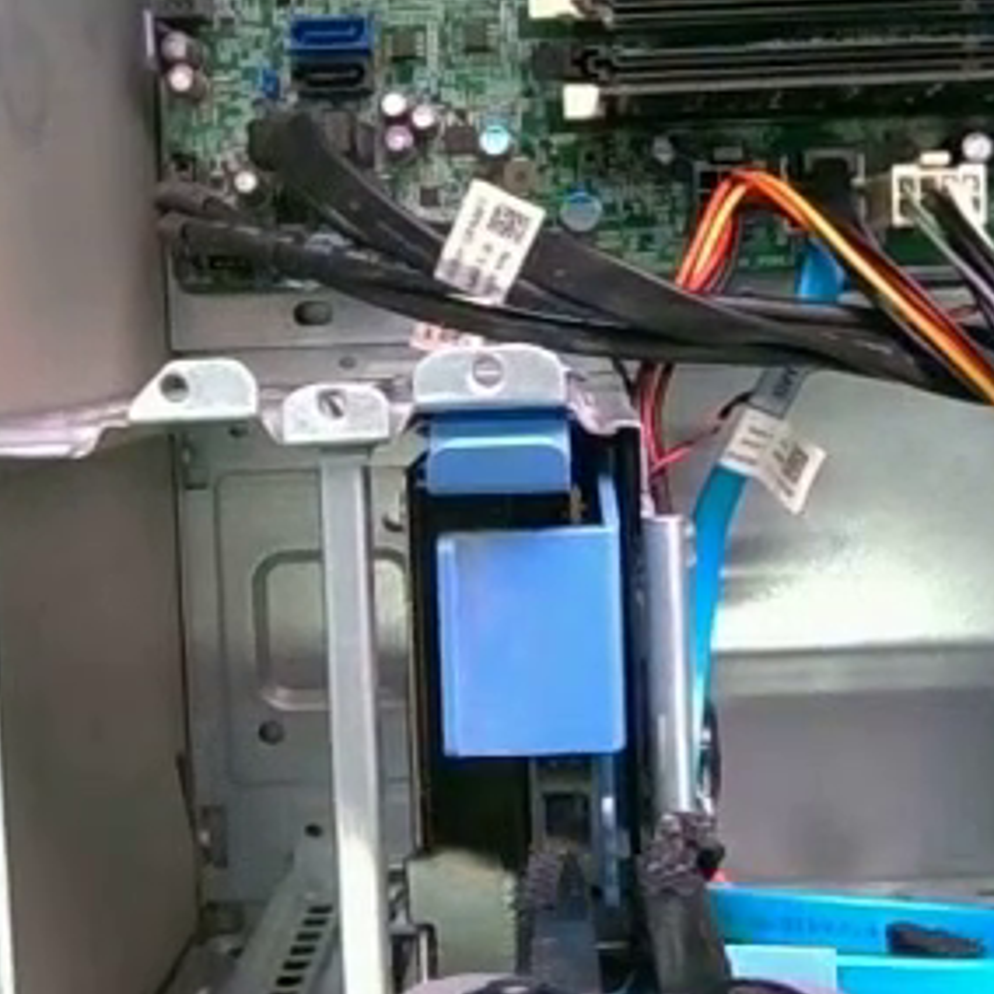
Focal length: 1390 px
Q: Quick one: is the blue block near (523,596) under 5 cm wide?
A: Yes
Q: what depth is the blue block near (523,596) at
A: It's 15.9 cm away.
